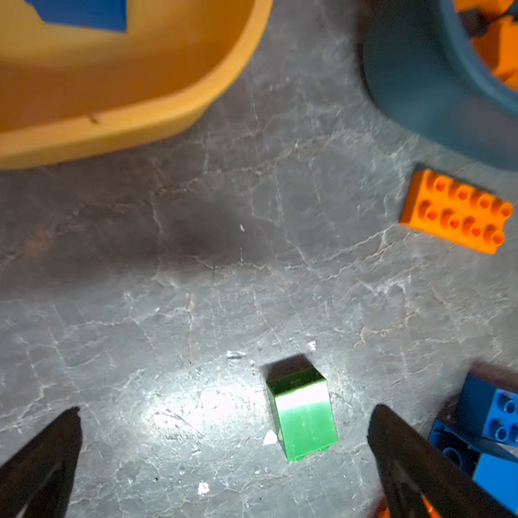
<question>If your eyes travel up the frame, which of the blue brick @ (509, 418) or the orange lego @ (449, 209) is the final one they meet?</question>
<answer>the orange lego</answer>
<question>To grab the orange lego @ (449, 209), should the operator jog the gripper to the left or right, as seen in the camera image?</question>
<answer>right</answer>
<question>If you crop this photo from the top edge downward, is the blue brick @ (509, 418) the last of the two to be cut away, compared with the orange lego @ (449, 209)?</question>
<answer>yes</answer>
